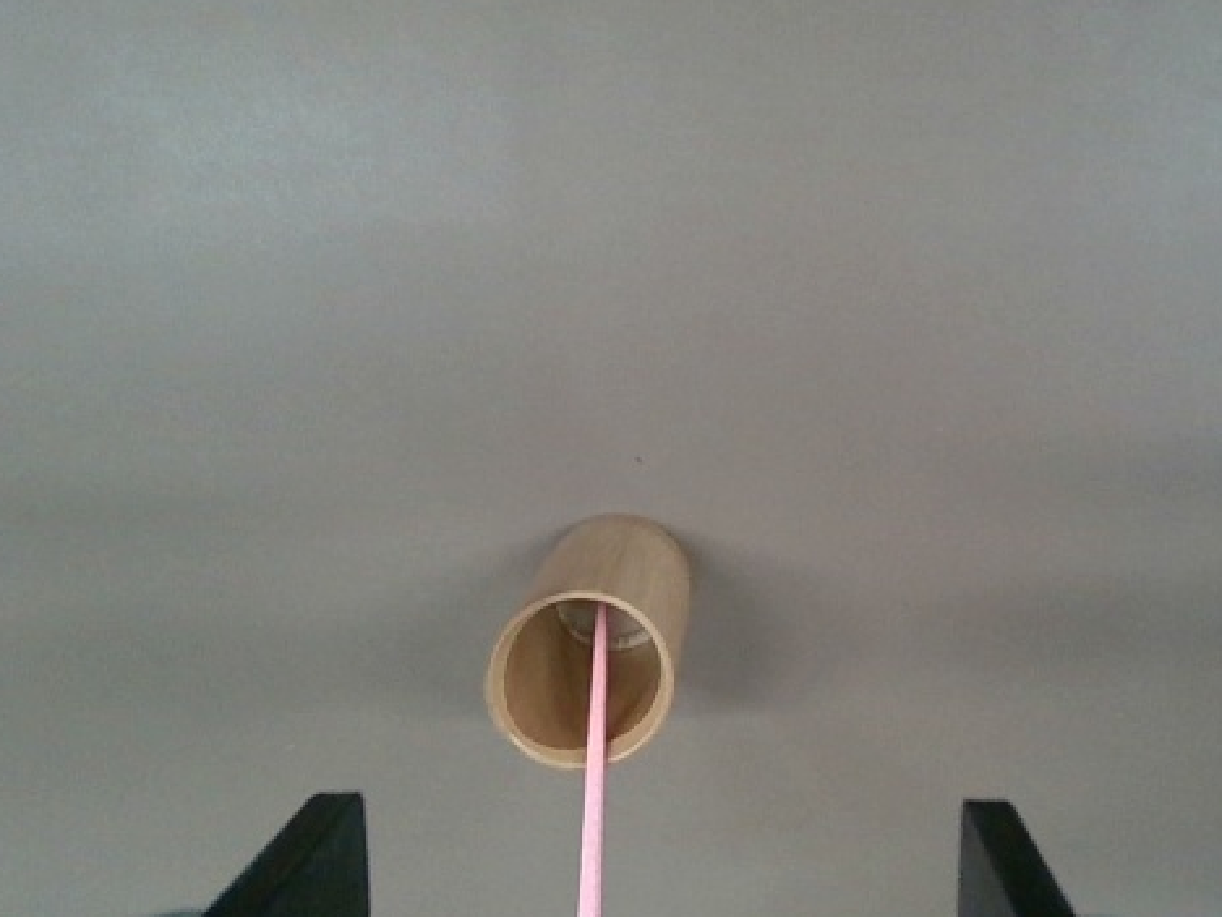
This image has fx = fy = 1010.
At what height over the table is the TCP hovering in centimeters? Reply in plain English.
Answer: I'd estimate 37.4 centimetres.
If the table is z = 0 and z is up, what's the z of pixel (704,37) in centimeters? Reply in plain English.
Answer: It's 0.0 centimetres up.
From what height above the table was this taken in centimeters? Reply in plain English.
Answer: The camera is at 52.3 centimetres.
